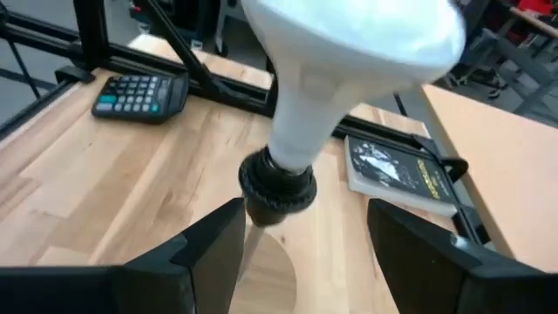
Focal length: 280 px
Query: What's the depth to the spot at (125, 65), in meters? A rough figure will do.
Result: 0.53 m.
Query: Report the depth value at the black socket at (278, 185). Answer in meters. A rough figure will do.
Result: 0.17 m.
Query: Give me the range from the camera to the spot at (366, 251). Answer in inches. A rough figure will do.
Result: 16 in.
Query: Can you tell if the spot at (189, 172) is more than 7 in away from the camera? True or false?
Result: True.
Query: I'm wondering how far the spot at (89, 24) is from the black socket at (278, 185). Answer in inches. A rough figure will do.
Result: 20 in.
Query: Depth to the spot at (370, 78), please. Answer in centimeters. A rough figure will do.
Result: 11 cm.
